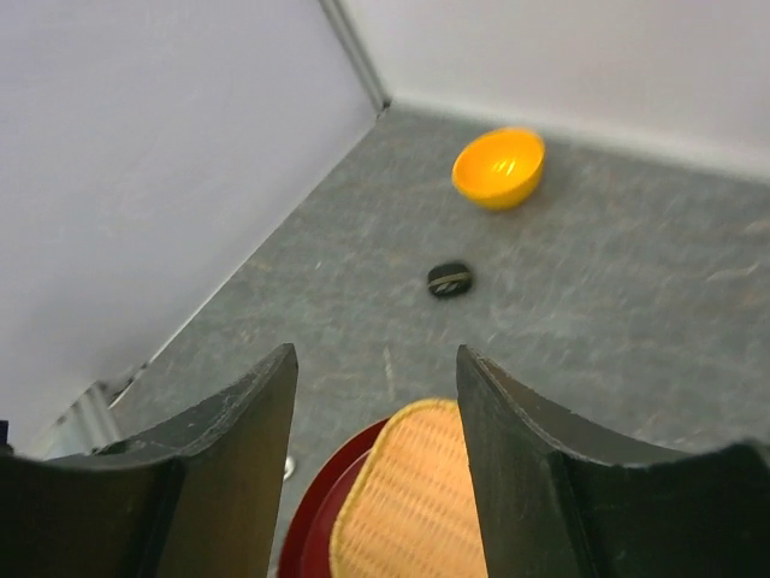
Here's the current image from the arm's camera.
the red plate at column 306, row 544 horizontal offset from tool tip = 74 millimetres left.
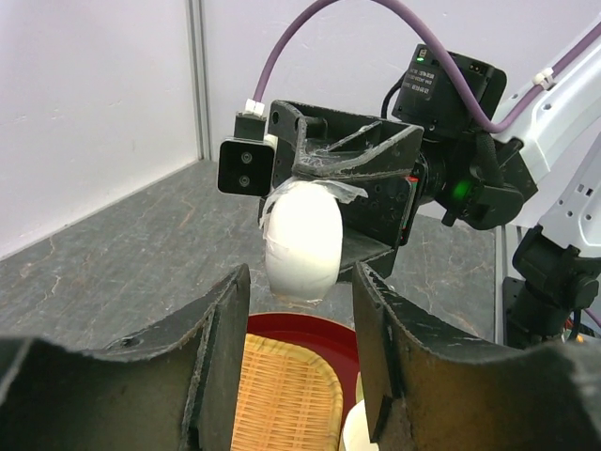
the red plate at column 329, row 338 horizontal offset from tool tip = 31 millimetres right.
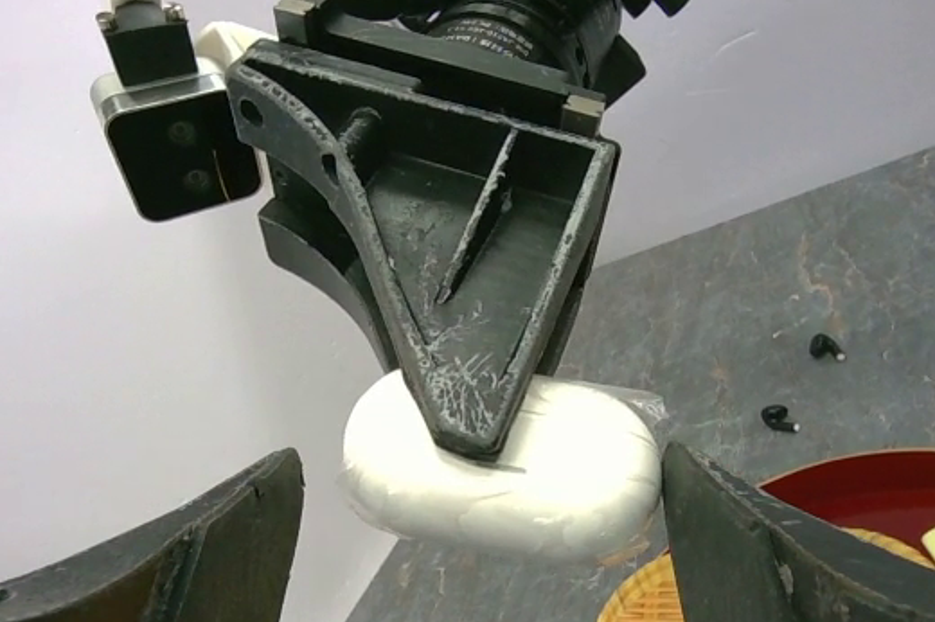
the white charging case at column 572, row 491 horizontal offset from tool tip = 17 millimetres right.
